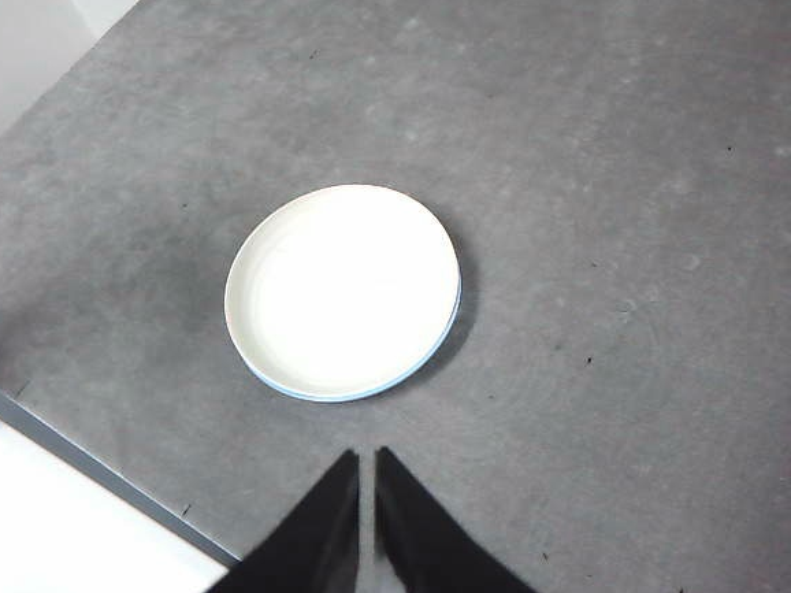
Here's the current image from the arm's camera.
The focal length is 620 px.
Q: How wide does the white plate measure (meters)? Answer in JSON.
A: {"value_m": 0.202}
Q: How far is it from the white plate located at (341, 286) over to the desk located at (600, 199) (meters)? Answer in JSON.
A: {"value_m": 0.237}
